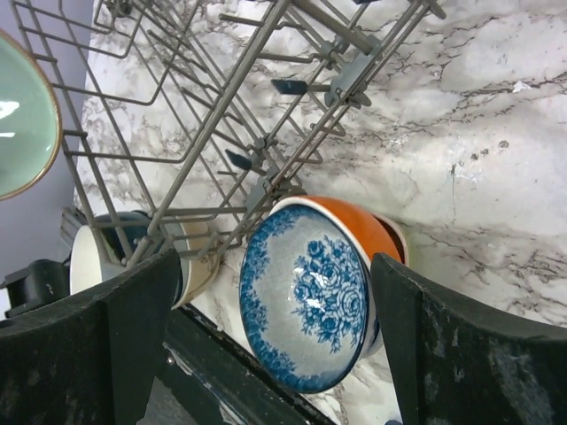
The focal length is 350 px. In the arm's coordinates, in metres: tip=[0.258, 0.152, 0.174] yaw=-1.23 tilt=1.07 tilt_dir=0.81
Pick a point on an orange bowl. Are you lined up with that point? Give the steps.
Orange bowl: pixel (367, 234)
Going straight down, the gripper lands at: (349, 250)
Error right in the picture: about 0.007 m
Error up in the picture: about 0.009 m
Picture right, in the arm's axes = (cos(yaw), sin(yaw)) = (cos(-1.23), sin(-1.23)) = (0.334, -0.942)
Picture up, in the arm's axes = (-sin(yaw), cos(yaw)) = (0.942, 0.334)
Move = error right * picture right + error up * picture up = 0.007 * (0.334, -0.942) + 0.009 * (0.942, 0.334) = (0.011, -0.004) m
New position = tip + move = (0.258, 0.152) + (0.011, -0.004) = (0.269, 0.148) m
Distance to move = sqrt(0.011^2 + (-0.004)^2) = 0.012 m
Lined up (within 0.02 m)? 0.012 < 0.02, so yes
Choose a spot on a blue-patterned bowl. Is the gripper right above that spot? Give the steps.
Blue-patterned bowl: pixel (306, 303)
Going straight down, the gripper lands at: (349, 250)
Error right in the picture: about -0.065 m
Error up in the picture: about -0.047 m
Picture right, in the arm's axes = (cos(yaw), sin(yaw)) = (cos(-1.23), sin(-1.23)) = (0.334, -0.942)
Picture up, in the arm's axes = (-sin(yaw), cos(yaw)) = (0.942, 0.334)
Move = error right * picture right + error up * picture up = -0.065 * (0.334, -0.942) + (-0.047) * (0.942, 0.334) = (-0.066, 0.046) m
New position = tip + move = (0.258, 0.152) + (-0.066, 0.046) = (0.192, 0.198) m
Distance to move = sqrt((-0.066)^2 + 0.046^2) = 0.080 m
Lined up (within 0.02 m)? 0.080 >= 0.02, so no
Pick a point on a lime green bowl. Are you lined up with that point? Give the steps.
Lime green bowl: pixel (30, 115)
Going straight down, the gripper lands at: (349, 250)
Error right in the picture: about -0.173 m
Error up in the picture: about 0.091 m
Picture right, in the arm's axes = (cos(yaw), sin(yaw)) = (cos(-1.23), sin(-1.23)) = (0.334, -0.942)
Picture up, in the arm's axes = (-sin(yaw), cos(yaw)) = (0.942, 0.334)
Move = error right * picture right + error up * picture up = -0.173 * (0.334, -0.942) + 0.091 * (0.942, 0.334) = (0.028, 0.193) m
New position = tip + move = (0.258, 0.152) + (0.028, 0.193) = (0.286, 0.345) m
Distance to move = sqrt(0.028^2 + 0.193^2) = 0.195 m
Lined up (within 0.02 m)? 0.195 >= 0.02, so no
